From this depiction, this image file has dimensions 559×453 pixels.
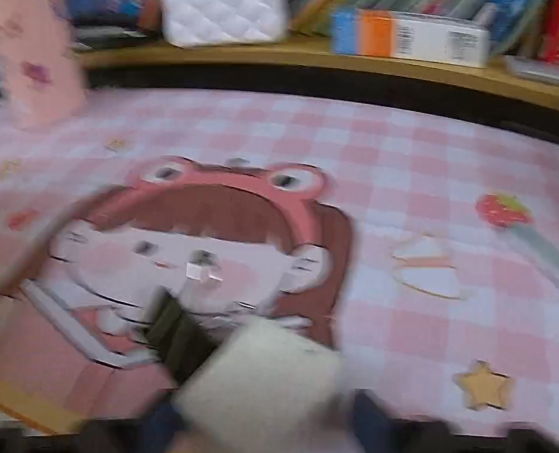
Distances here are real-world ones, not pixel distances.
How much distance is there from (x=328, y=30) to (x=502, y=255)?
0.335 metres

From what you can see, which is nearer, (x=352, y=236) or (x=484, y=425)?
(x=484, y=425)

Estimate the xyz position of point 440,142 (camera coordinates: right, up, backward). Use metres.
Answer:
(0.134, 0.073, -0.351)

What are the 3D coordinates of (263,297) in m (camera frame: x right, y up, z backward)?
(-0.008, -0.036, -0.221)

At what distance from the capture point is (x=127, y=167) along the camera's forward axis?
1.108 feet

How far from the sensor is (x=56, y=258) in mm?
255

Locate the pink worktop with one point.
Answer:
(397, 178)

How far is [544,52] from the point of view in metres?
0.395

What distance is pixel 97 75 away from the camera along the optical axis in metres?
0.526

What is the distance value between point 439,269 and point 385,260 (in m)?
0.031

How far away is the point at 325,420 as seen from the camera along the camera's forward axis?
0.540 ft

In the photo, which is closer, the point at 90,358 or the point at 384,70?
the point at 90,358

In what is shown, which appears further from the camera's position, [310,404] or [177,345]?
[177,345]

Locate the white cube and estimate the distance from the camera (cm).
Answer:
[264, 395], 14.3 cm

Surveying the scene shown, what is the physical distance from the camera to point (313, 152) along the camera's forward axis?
0.338 m

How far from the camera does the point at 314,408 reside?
141mm

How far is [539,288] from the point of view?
0.217 metres

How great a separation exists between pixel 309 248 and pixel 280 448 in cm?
13.3

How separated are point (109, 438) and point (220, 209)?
21.2 cm
